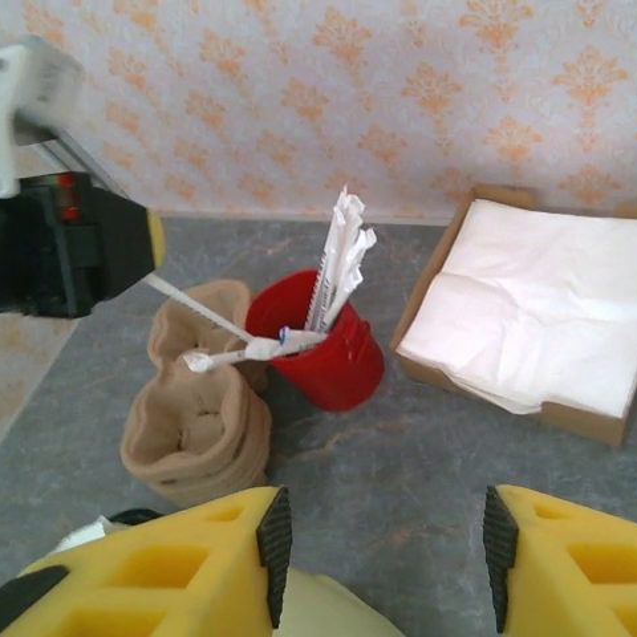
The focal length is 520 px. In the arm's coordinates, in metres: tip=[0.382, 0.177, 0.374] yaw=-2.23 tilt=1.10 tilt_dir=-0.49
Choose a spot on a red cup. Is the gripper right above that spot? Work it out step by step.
Red cup: pixel (333, 373)
Going straight down, the gripper lands at: (541, 635)
Offset right in the picture ≈ -0.144 m
Offset up in the picture ≈ 0.200 m
Picture right, in the arm's axes = (cos(yaw), sin(yaw)) = (cos(-2.23), sin(-2.23)) = (-0.612, -0.790)
Picture up, in the arm's axes = (-sin(yaw), cos(yaw)) = (0.790, -0.612)
Move = offset right × picture right + offset up × picture up = -0.144 × (-0.612, -0.790) + 0.200 × (0.790, -0.612) = (0.246, -0.009) m
New position = tip + move = (0.382, 0.177) + (0.246, -0.009) = (0.628, 0.168) m
Length of the move = √(0.246² + (-0.009)²) = 0.246 m
Lined up (within 0.02 m)? 0.246 ≥ 0.02, so no
